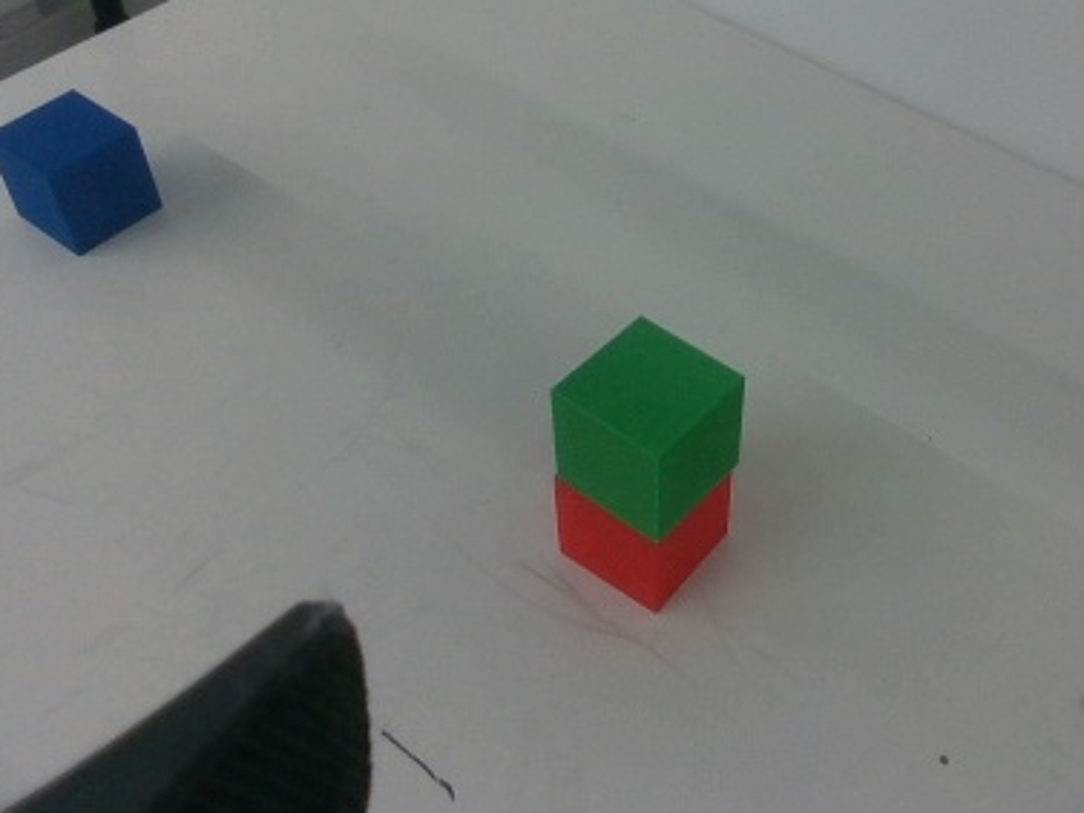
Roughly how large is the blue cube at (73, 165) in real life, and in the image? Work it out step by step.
Physical span ≈ 6.8 cm
Edge pixels: (43, 105), (109, 236)
Span in pixels = √((109 − 43)² + (236 − 105)²) = 147 px
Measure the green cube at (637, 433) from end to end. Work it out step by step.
Physical span ≈ 6.9 cm
Edge pixels: (581, 490), (711, 360)
Span in pixels = √((711 − 581)² + (490 − 360)²) = 184 px
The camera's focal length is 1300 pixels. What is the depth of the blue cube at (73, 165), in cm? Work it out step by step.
Depth = focal length × physical span ÷ span in pixels = 1300 × 6.8 ÷ 147 = 60.1 cm
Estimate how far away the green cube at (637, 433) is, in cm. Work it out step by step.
Depth = focal length × physical span ÷ span in pixels = 1300 × 6.9 ÷ 184 = 48.8 cm
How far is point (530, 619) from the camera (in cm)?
51.2
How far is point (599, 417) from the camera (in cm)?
44.7
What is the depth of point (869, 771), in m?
0.475
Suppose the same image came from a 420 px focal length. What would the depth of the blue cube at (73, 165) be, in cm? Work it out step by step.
Depth = focal length × physical span ÷ span in pixels = 420 × 6.8 ÷ 147 = 19.4 cm
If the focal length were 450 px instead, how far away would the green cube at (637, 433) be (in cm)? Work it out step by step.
Depth = focal length × physical span ÷ span in pixels = 450 × 6.9 ÷ 184 = 16.9 cm
